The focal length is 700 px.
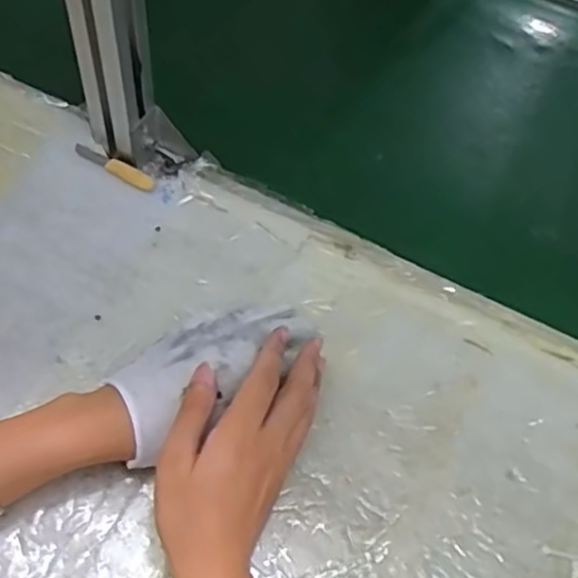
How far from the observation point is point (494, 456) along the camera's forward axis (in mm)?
488

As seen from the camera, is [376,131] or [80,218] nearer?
[80,218]

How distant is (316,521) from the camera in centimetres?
45.3

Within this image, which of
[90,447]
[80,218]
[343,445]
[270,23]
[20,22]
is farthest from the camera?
[20,22]

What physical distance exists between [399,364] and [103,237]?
25.1 cm

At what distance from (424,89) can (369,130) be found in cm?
10.1

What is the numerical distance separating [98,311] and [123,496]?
0.472ft

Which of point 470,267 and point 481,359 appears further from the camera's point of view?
point 470,267

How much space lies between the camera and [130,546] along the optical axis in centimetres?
43.5

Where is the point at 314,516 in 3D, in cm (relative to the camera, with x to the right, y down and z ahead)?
(1.6, 14.7, 45.4)

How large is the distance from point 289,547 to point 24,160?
0.382 m

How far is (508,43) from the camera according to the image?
841 millimetres

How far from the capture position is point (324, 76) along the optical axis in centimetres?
102.1

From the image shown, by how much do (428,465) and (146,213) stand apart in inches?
11.44

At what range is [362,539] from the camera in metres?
0.451

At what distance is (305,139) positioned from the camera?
1.055 metres

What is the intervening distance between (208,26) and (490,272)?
52.5cm

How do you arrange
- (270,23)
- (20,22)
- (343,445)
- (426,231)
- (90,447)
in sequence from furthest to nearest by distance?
(20,22)
(426,231)
(270,23)
(343,445)
(90,447)

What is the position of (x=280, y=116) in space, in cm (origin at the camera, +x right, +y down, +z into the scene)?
(-1.3, -25.4, 104.1)

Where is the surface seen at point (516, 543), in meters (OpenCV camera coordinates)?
(0.144, 0.162, 0.455)

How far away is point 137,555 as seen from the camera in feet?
1.421

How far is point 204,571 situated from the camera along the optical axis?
1.249 ft

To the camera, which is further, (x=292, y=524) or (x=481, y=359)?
(x=481, y=359)
